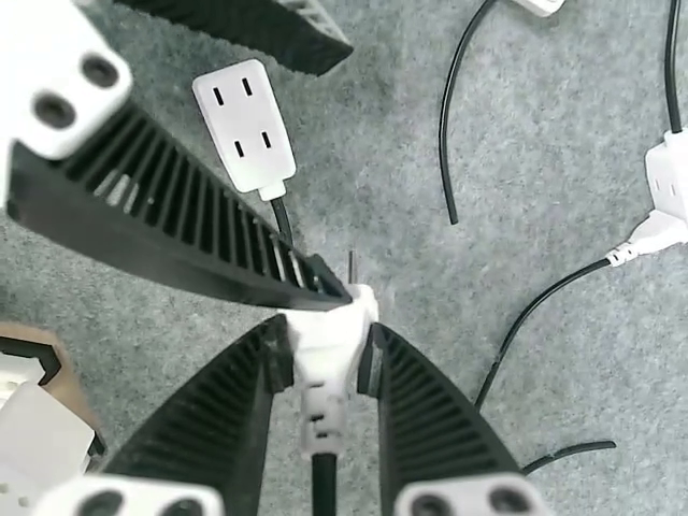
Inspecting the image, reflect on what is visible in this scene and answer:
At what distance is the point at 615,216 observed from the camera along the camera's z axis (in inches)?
10.59

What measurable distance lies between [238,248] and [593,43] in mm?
223

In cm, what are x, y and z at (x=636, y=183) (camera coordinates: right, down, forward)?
(15.3, -4.1, 26.4)

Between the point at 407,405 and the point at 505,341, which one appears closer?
the point at 407,405

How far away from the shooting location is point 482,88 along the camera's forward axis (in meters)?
0.23

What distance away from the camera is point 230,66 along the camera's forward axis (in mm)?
208

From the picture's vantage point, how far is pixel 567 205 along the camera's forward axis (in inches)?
10.27

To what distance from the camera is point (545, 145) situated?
9.73 inches

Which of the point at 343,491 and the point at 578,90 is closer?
the point at 578,90

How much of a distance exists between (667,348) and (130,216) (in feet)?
1.10

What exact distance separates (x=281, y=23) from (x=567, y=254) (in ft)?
0.70

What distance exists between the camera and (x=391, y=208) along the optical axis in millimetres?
242

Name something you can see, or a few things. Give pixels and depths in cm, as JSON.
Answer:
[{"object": "white two-prong plug", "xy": [329, 360], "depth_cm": 11.7}, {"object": "white outlet socket", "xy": [244, 129], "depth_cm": 20.0}, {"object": "grey desk", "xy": [560, 215], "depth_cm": 26.2}]

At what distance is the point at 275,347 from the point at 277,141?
116 mm

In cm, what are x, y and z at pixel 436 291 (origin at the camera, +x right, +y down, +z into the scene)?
(4.5, 1.8, 26.3)

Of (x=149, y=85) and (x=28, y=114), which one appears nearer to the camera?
(x=28, y=114)

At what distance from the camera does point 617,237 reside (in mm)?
274

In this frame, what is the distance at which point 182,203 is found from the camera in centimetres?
8.5
